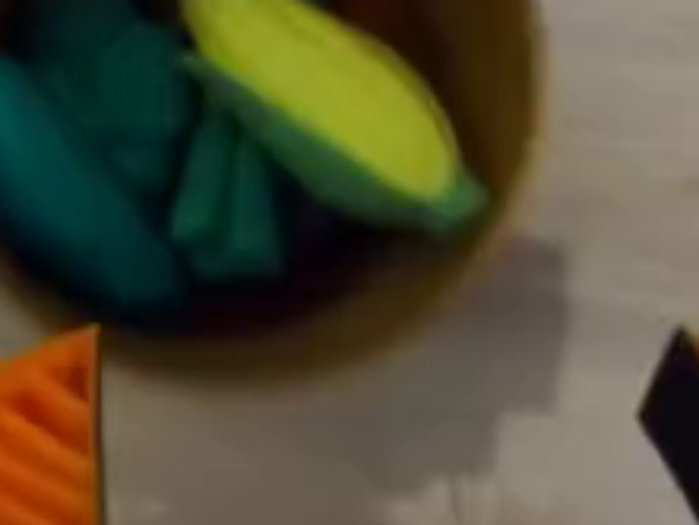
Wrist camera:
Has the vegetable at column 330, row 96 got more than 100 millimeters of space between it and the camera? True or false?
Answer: True
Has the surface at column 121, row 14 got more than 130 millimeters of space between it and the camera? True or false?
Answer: True
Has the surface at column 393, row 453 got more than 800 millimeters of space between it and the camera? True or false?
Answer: False
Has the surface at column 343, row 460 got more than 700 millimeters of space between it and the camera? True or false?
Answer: False
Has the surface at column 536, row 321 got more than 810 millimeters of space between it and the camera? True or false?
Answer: False
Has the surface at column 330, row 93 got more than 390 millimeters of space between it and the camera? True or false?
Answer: False
